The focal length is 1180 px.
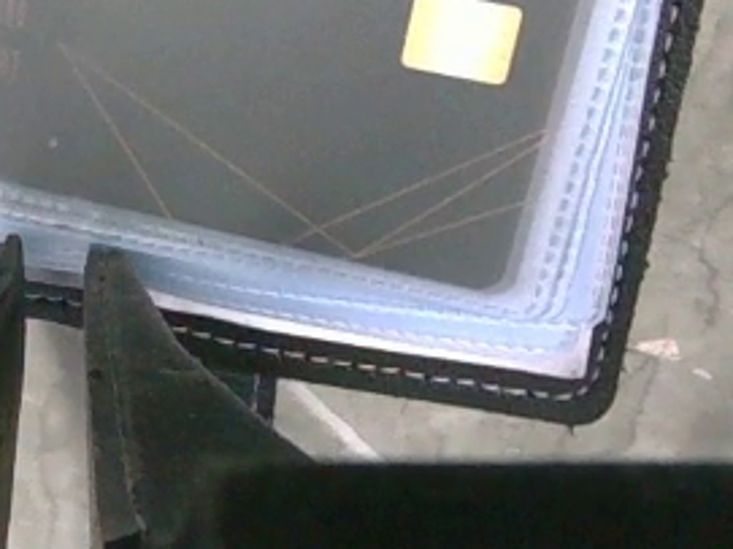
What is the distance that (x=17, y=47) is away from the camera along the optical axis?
0.131 meters

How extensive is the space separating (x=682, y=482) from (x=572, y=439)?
0.126 m

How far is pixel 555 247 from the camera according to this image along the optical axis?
0.143m

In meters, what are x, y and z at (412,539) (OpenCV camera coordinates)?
(0.001, 0.007, 0.034)

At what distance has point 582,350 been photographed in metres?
0.149

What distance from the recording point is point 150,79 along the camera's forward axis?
0.434ft

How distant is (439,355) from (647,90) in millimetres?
40

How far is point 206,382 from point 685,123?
7.0 cm

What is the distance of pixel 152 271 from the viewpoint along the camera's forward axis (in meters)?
0.146

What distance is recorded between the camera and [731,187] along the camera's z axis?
145 millimetres

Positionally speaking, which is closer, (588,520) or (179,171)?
(588,520)

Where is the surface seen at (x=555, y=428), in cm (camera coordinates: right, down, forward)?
(2.2, 1.9, 16.0)

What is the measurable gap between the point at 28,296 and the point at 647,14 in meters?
0.082

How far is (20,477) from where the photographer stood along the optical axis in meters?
0.171

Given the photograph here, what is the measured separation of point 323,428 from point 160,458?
8.2 centimetres

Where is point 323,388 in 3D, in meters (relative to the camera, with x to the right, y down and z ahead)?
(-0.006, 0.015, 0.160)

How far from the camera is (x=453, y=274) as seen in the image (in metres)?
0.145

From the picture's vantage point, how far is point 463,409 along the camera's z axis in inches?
6.31

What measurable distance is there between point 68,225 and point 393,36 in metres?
0.046

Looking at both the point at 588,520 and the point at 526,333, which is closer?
the point at 588,520
